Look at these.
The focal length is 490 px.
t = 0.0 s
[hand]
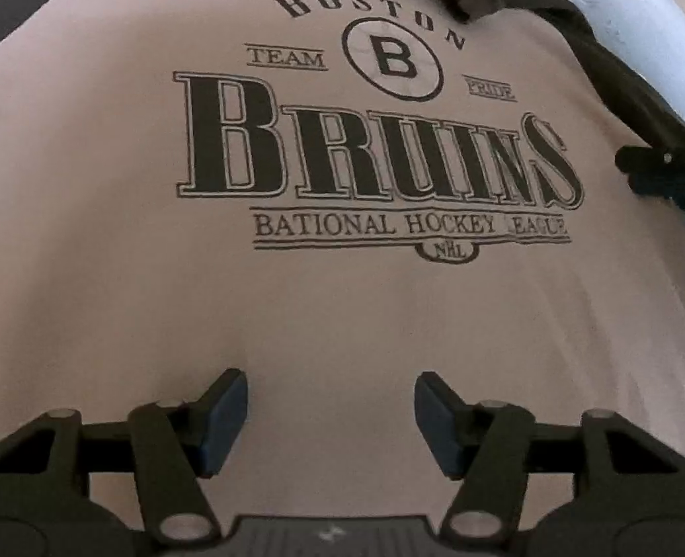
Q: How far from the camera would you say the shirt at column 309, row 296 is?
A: Approximately 7.1 inches.
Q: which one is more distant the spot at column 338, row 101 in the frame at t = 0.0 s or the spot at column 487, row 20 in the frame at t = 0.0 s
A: That would be the spot at column 487, row 20 in the frame at t = 0.0 s.
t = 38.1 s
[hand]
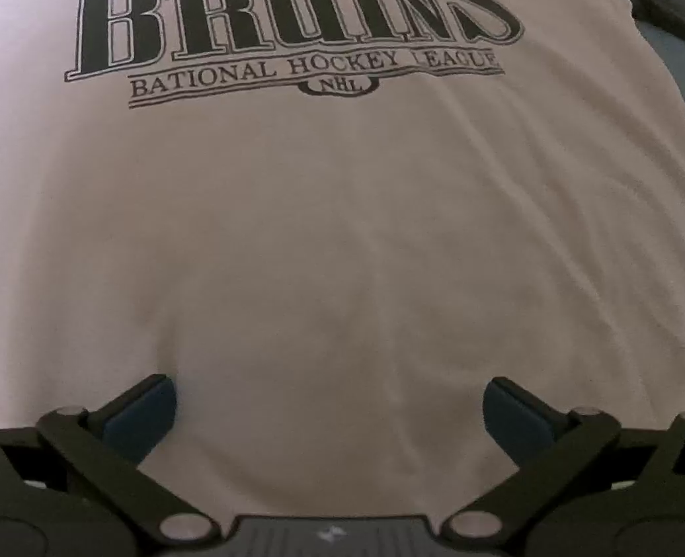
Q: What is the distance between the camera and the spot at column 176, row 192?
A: I'd say 6.5 inches.
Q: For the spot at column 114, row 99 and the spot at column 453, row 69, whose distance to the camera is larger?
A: The spot at column 453, row 69 is more distant.
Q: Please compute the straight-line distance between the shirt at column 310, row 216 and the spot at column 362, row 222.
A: It comes to 0.7 inches.
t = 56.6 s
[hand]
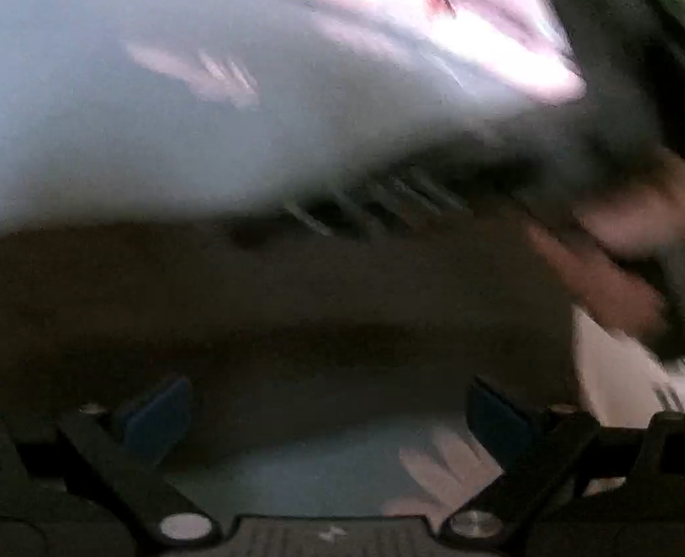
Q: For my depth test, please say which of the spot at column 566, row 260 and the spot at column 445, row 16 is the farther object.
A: Looks like the spot at column 445, row 16.
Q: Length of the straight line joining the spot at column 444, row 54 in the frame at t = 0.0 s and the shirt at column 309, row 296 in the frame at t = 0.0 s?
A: ~7.1 inches
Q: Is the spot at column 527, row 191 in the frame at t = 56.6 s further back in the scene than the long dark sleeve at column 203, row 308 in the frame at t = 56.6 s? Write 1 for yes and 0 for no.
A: 0
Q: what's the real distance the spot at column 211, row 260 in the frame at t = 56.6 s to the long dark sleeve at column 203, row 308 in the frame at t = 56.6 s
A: About 1.2 inches.
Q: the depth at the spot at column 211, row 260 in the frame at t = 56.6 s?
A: Roughly 9.0 inches.
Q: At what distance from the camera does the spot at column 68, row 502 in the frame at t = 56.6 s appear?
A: Roughly 2.4 inches from the viewpoint.
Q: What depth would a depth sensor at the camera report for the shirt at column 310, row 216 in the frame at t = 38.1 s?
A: I'd say 6.8 inches.
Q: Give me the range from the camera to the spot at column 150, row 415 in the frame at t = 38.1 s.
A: 4.7 inches from the camera.
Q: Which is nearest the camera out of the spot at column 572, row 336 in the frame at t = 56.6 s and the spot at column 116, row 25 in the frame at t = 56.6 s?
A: Closer: the spot at column 572, row 336 in the frame at t = 56.6 s
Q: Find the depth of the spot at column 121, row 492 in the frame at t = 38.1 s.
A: Looks like 2.6 inches.
